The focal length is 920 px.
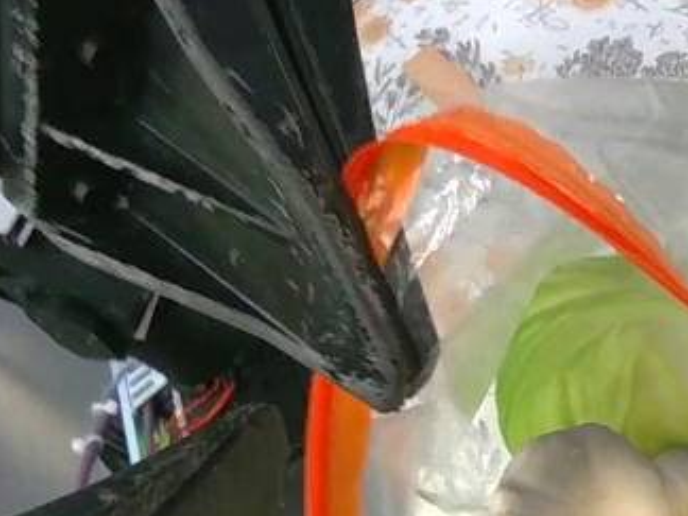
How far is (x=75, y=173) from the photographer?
190 mm

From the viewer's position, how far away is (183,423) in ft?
1.796

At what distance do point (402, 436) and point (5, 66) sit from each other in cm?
10.8

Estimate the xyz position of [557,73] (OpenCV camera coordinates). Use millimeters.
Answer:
(123, -107, 523)

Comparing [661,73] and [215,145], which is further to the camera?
[661,73]

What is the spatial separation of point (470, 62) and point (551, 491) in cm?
36.3

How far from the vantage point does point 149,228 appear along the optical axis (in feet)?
0.633

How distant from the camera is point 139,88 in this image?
0.179 meters

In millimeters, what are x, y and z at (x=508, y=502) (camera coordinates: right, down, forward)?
(49, 73, 267)

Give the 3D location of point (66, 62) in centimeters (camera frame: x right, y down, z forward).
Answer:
(-4.5, -3.3, 17.2)

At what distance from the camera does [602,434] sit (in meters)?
0.280

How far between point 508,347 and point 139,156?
212 mm

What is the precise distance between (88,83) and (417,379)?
0.078m

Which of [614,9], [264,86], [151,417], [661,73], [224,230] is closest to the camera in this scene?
[264,86]

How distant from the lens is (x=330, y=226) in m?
0.162

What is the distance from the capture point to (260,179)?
0.167 m

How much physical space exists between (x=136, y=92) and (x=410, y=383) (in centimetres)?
7.2

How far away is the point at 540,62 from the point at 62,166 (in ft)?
1.311

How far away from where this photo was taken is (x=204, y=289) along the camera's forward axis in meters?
0.186

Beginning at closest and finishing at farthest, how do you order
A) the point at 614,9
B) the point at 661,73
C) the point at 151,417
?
the point at 661,73
the point at 614,9
the point at 151,417

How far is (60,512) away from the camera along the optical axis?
10.4 centimetres

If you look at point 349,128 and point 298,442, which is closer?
point 349,128
